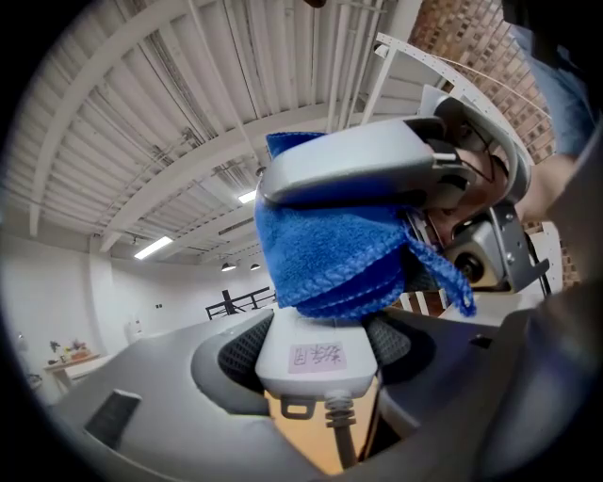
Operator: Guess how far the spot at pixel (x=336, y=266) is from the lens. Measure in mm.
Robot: I'd say 65 mm.
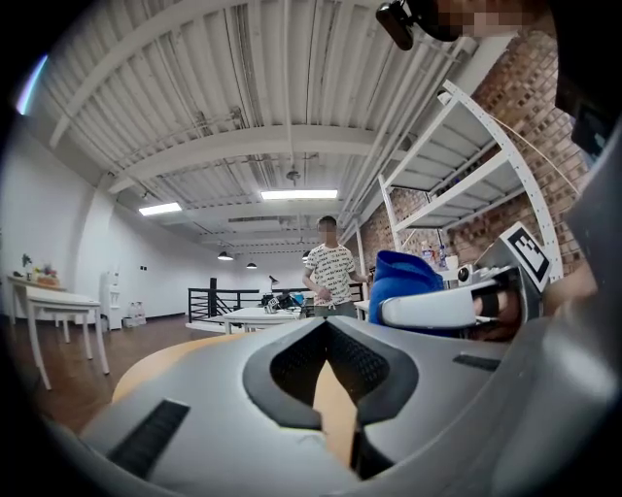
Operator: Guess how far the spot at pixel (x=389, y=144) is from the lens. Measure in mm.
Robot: I'd say 1507 mm.
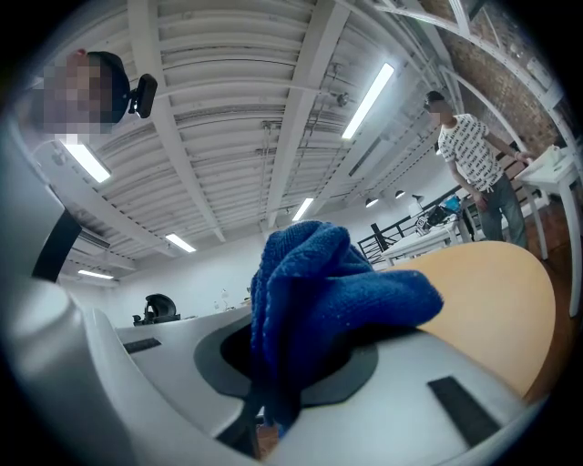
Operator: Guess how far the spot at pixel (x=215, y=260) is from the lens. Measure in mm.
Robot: I'd say 3431 mm.
